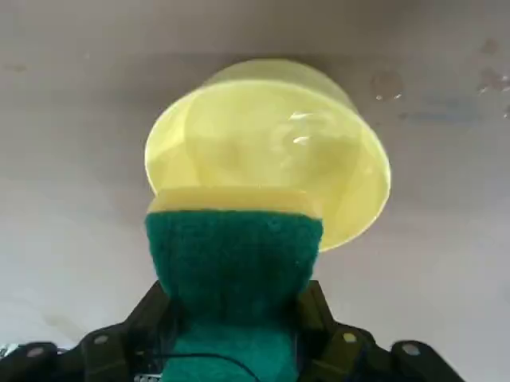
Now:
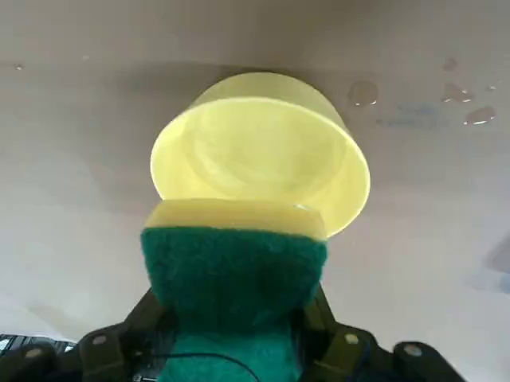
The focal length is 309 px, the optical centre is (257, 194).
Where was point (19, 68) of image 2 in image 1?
[23, 66]
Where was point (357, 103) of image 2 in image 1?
[378, 97]
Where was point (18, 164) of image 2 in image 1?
[26, 168]
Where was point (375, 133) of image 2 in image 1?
[399, 130]
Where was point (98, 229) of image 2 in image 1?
[106, 237]
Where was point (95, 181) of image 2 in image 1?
[101, 186]
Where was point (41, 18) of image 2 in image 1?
[41, 11]
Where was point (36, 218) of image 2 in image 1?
[45, 225]
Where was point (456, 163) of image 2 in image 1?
[493, 164]
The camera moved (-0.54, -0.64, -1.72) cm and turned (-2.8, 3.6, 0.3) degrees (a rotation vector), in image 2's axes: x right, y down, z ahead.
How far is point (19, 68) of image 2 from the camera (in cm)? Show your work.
In image 1: (23, 66)
Lens distortion: small
Without the rotation = (23, 66) rotated by (2.8, -3.6, -0.3) degrees = (-16, 42)
Parallax in x = -16 − 19 = -35 px
Pixels from centre = -16 − 257 = -273 px
Depth = (focal length × move right − pixels from centre × move ahead) / parallax = (309 × (-0.54) − (-273) × (-1.72)) / (-35) = (-166.86 − 469.56) / (-35) = -636.42 / (-35) = 18.2 cm
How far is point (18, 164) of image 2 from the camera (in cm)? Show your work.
In image 1: (26, 168)
Lens distortion: small
Without the rotation = (26, 168) rotated by (2.8, -3.6, -0.3) degrees = (-7, 152)
Parallax in x = -7 − 18 = -25 px
Pixels from centre = -7 − 257 = -264 px
Depth = (focal length × move right − pixels from centre × move ahead) / parallax = (309 × (-0.54) − (-264) × (-1.72)) / (-25) = (-166.86 − 454.08) / (-25) = -620.94 / (-25) = 24.8 cm
